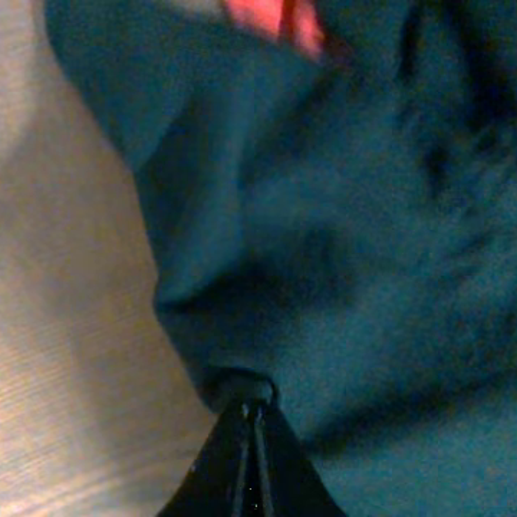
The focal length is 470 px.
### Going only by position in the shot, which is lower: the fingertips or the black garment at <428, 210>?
the fingertips

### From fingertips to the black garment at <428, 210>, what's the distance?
14.9 cm

